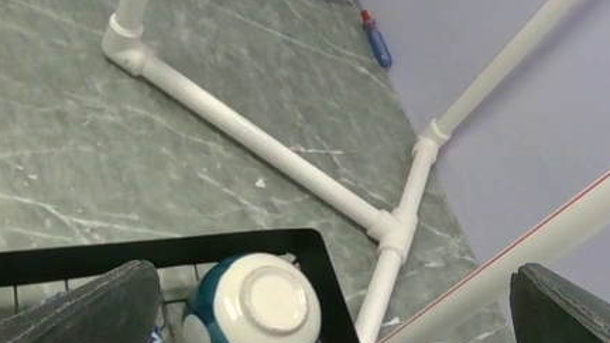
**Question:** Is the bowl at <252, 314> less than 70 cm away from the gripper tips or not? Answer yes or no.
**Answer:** yes

